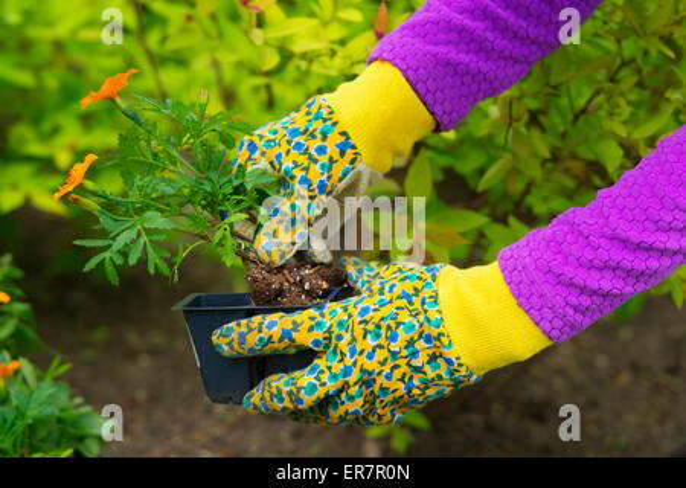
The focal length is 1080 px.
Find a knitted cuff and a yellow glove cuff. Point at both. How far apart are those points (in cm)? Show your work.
Knitted cuff: pixel (381, 115), depth ≈ 84.7 cm
Yellow glove cuff: pixel (487, 319), depth ≈ 77.4 cm
Difference in the image plane ≈ 17.2 cm
Depth difference = 84.7 − 77.4 = 7.3 cm
Distance = √(difference in the image plane² + depth difference²) = √(17.2² + 7.3²) = 18.7 cm
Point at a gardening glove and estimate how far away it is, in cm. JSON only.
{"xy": [386, 343], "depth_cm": 77.4}
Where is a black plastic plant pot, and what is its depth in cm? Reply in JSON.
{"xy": [237, 369], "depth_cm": 83.2}
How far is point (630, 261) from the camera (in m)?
0.759
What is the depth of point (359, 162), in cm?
84.8
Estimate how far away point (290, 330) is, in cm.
78.4
